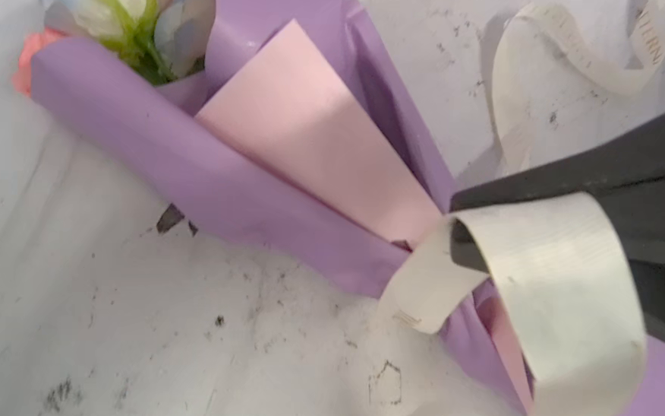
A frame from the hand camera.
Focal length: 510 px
1. Is the point at x=382, y=149 more distant from the camera than 4 inches? True or false?
true
2. Measure how far the point at x=173, y=270 and the point at x=74, y=20 are from each other.
around 6.2 inches
3. Compare the point at x=224, y=152 with the point at x=173, y=270: which one is closer to the camera?
the point at x=224, y=152
4. Estimate depth: the point at x=177, y=189.
around 11.4 inches
5. Estimate depth: the point at x=360, y=361.
around 12.6 inches
6. what's the real distance the point at x=360, y=361 to the point at x=224, y=152
around 5.7 inches
